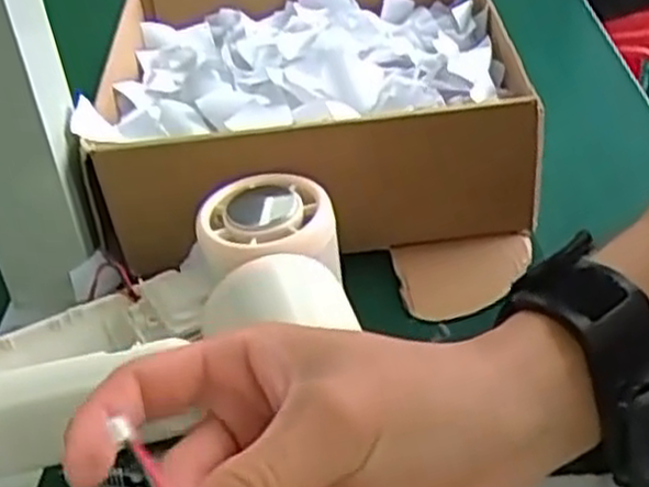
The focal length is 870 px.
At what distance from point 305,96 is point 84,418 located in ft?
0.680

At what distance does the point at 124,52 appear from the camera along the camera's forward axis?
19.45 inches

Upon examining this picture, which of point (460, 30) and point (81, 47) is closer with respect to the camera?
point (460, 30)

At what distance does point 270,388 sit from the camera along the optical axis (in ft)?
0.799

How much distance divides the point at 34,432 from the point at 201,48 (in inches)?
9.91

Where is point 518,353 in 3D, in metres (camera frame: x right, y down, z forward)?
(0.058, 0.033, 0.256)

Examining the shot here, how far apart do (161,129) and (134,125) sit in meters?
0.013

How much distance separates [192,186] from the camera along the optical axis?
389mm

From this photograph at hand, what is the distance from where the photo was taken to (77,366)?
0.299 metres

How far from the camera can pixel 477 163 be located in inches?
15.18

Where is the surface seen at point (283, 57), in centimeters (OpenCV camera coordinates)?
(-2.1, -9.6, 45.4)

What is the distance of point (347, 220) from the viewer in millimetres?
395

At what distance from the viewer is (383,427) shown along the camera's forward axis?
22.2 cm

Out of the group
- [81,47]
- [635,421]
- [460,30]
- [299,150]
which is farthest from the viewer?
[81,47]

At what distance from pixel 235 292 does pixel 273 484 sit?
0.132 meters

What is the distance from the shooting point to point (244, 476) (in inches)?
8.30

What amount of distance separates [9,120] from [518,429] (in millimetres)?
235

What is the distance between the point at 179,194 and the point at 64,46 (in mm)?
835

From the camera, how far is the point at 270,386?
243mm

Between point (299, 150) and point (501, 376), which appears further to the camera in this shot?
point (299, 150)

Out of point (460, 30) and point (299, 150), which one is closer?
point (299, 150)

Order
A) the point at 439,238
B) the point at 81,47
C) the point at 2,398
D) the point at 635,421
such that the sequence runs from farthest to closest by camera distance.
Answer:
the point at 81,47, the point at 439,238, the point at 2,398, the point at 635,421

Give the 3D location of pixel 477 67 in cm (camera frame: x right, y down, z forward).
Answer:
(7.7, -8.9, 43.5)
